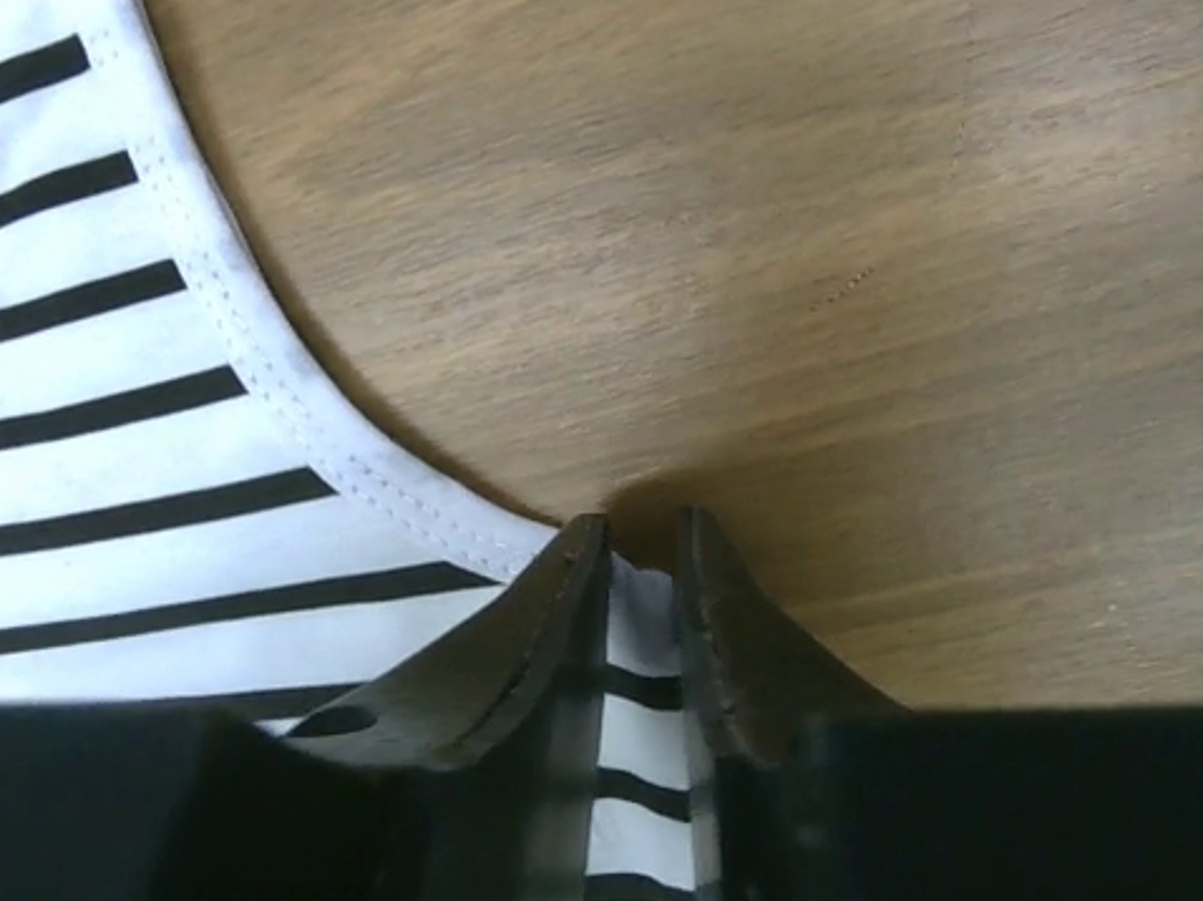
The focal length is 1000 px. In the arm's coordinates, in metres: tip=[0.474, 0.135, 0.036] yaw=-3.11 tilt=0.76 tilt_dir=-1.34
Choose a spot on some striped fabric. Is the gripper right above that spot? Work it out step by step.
Striped fabric: pixel (132, 502)
Where the gripper would land: (647, 529)
Offset right in the image ≈ -0.090 m
Offset up in the image ≈ 0.002 m
Image right, in the arm's axes = (cos(yaw), sin(yaw)) = (cos(-3.11), sin(-3.11)) = (-1.000, -0.032)
Image up, in the arm's axes = (-sin(yaw), cos(yaw)) = (0.032, -1.000)
Move = offset right × image right + offset up × image up = -0.090 × (-1.000, -0.032) + 0.002 × (0.032, -1.000) = (0.090, 0.001) m
New position = tip + move = (0.474, 0.135) + (0.090, 0.001) = (0.564, 0.136) m
Distance to move = √(0.090² + 0.001²) = 0.090 m
Lined up (within 0.02 m)? 0.090 ≥ 0.02, so no
